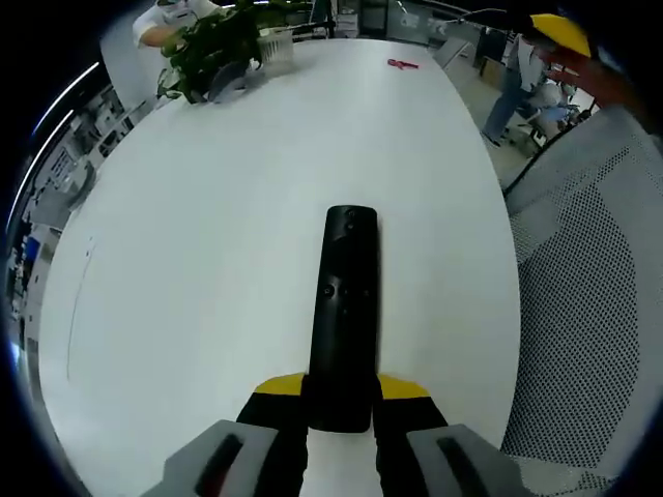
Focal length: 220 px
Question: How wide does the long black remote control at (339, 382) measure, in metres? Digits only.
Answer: 0.036

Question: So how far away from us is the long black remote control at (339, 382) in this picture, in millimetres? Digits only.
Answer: 103

